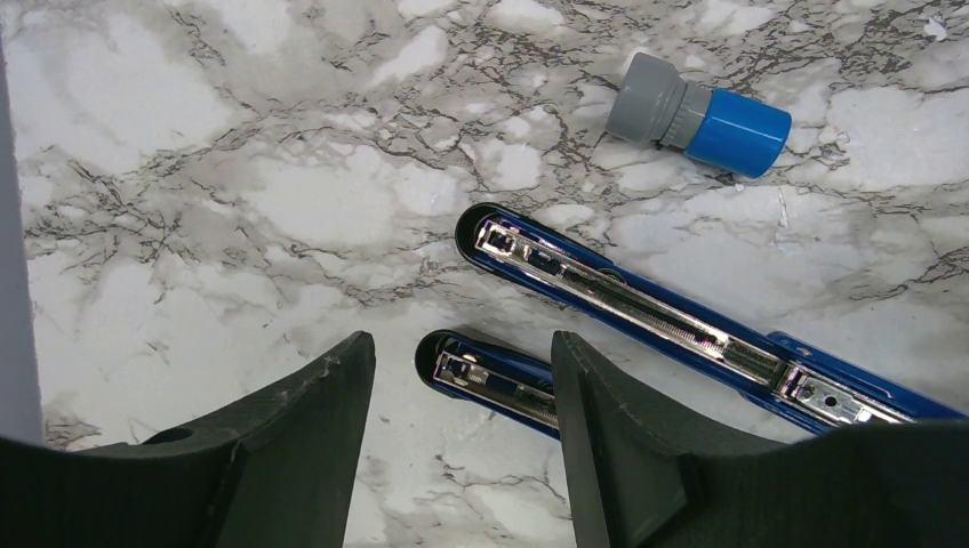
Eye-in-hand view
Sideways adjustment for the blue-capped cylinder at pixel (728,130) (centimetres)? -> Estimate: 10 centimetres right.
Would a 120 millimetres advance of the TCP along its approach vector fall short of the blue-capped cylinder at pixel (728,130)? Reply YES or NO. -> NO
